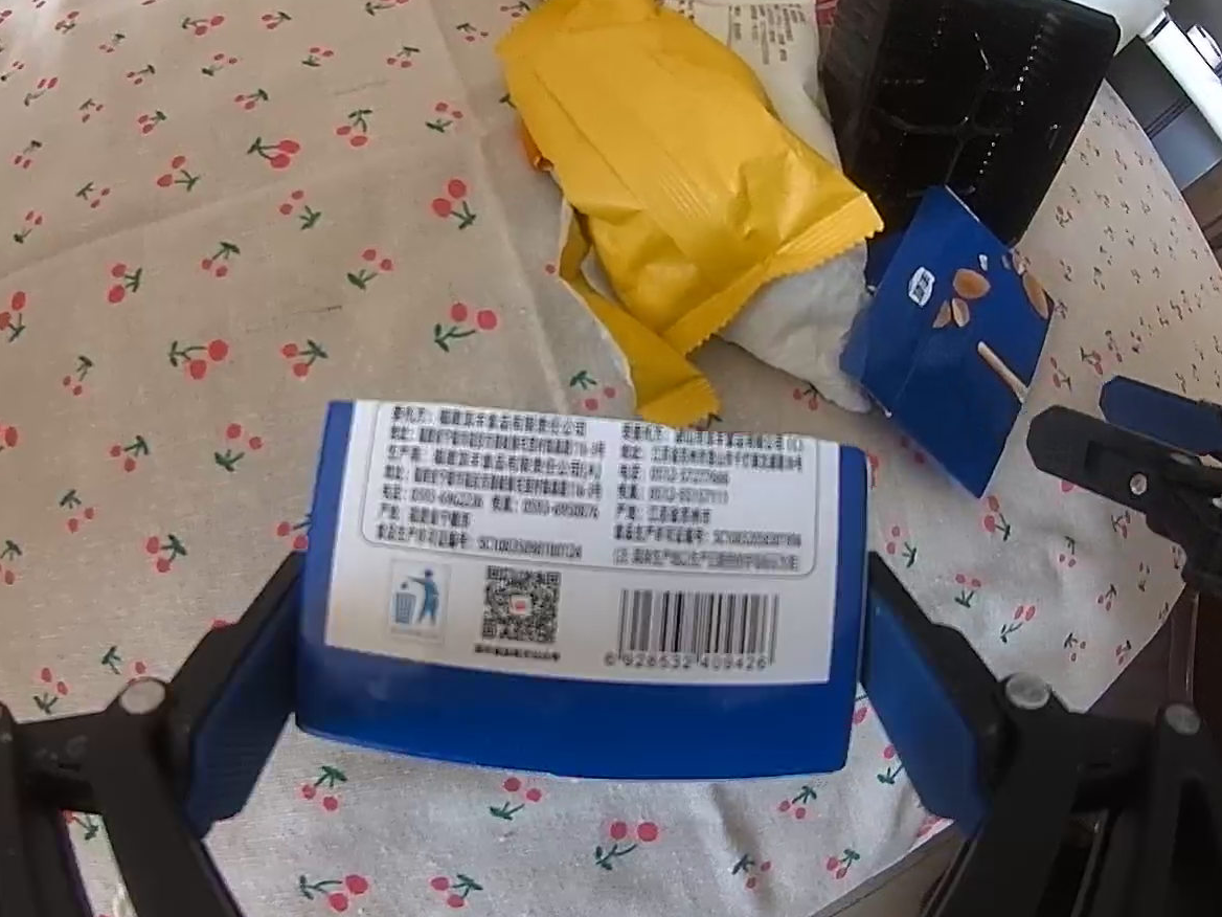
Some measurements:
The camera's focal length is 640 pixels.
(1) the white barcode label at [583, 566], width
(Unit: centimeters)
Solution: about 3.9 cm
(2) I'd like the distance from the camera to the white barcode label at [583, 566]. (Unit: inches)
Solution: about 3.6 in
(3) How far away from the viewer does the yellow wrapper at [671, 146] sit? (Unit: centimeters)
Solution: about 16.0 cm
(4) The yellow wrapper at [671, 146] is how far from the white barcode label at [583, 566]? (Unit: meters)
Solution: about 0.115 m
